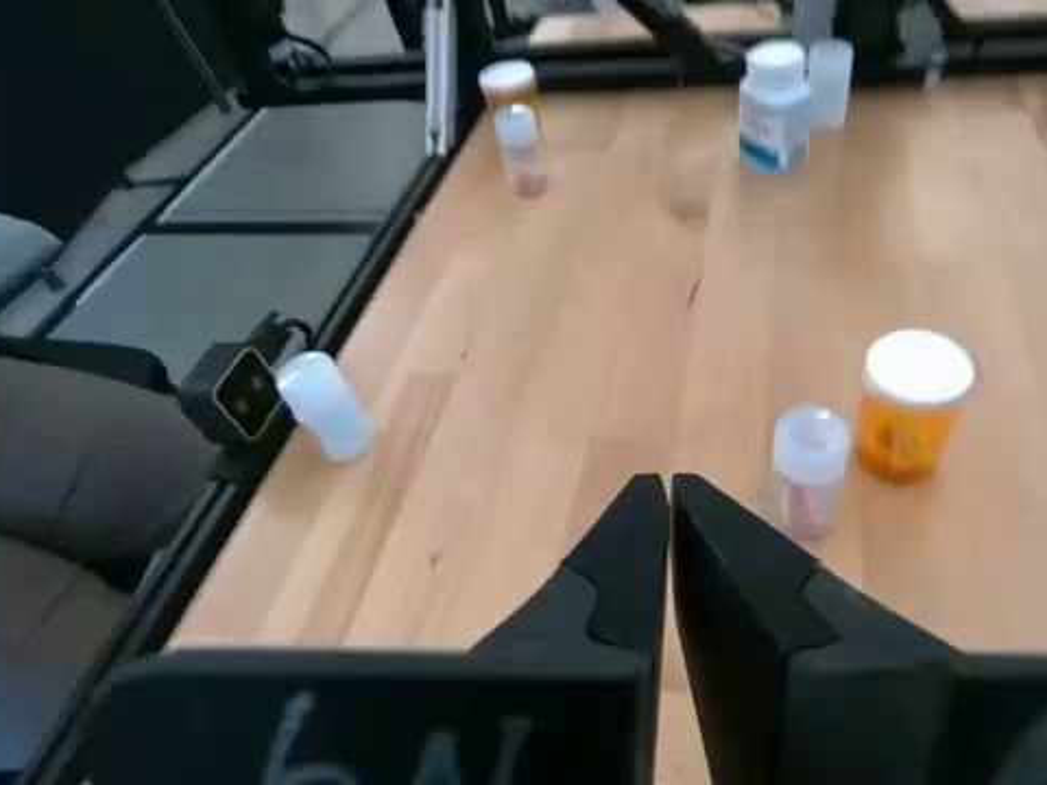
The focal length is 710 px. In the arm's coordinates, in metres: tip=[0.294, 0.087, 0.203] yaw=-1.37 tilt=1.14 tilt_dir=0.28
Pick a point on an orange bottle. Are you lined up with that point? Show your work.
Orange bottle: at (908, 404)
Where the gripper would land if it went straight down: below the image
Gap right in the image ≈ 0.101 m
Gap up in the image ≈ 0.145 m
Image right, in the arm's axes = (cos(yaw), sin(yaw)) = (cos(-1.37), sin(-1.37)) = (0.199, -0.980)
Image up, in the arm's axes = (-sin(yaw), cos(yaw)) = (0.980, 0.199)
Move = gap right · image right + gap up · image up = 0.101 · (0.199, -0.980) + 0.145 · (0.980, 0.199) = (0.162, -0.070) m
New position = tip + move = (0.294, 0.087) + (0.162, -0.070) = (0.456, 0.017) m
Distance to move = √(0.162² + (-0.070)²) = 0.176 m
Lined up (within 0.02 m)? 0.176 ≥ 0.02, so no
